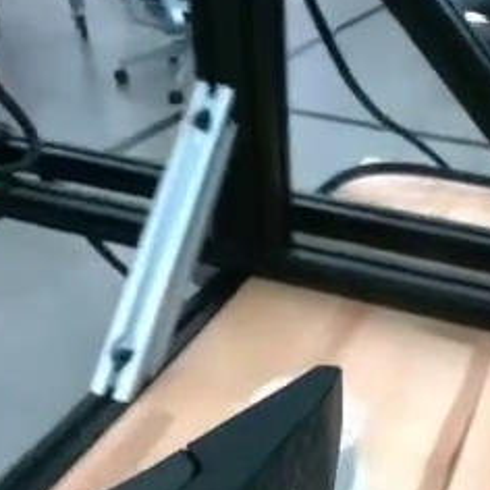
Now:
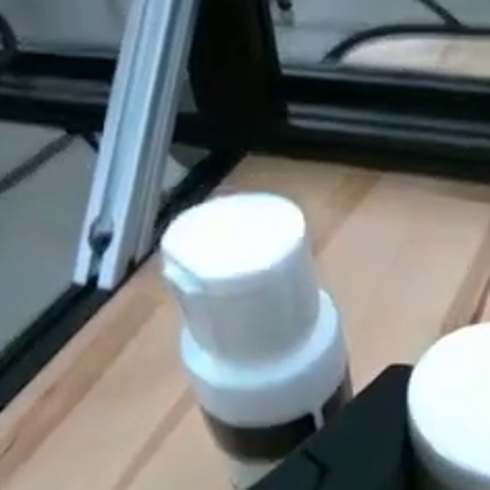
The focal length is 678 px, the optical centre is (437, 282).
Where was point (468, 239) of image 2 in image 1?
[449, 378]
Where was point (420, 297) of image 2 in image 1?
[407, 431]
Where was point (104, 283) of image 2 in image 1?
[121, 395]
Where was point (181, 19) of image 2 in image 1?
[218, 165]
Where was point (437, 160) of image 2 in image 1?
[424, 300]
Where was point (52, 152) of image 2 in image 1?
hidden
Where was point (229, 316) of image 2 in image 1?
hidden
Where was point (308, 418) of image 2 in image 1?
out of view
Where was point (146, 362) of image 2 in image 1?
hidden
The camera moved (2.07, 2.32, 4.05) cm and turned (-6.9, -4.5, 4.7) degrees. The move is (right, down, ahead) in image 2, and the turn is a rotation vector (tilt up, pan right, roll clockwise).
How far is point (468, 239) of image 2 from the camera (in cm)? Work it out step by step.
Match in image 1: (449, 378)
Lens distortion: small
Corrected for the turn = (449, 378) rotated by (6.9, 4.5, -4.7) degrees = (507, 293)
Parallax in y = 293 - 239 = 54 px
Pixels from centre = 293 - 282 = 11 px
Depth = (focal length * move down - pixels from centre * move ahead) / parallax = (678 * 2.32 - 11 * 4.05) / 54 = (1572.96 - 44.55) / 54 = 1528.41 / 54 = 28.3 cm
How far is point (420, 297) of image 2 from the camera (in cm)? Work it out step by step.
Match in image 1: (407, 431)
Lens distortion: small
Corrected for the turn = (407, 431) rotated by (6.9, 4.5, -4.7) degrees = (469, 347)
Parallax in y = 347 - 297 = 50 px
Pixels from centre = 347 - 282 = 65 px
Depth = (focal length * move down - pixels from centre * move ahead) / parallax = (678 * 2.32 - 65 * 4.05) / 50 = (1572.96 - 263.25) / 50 = 1309.71 / 50 = 26.2 cm
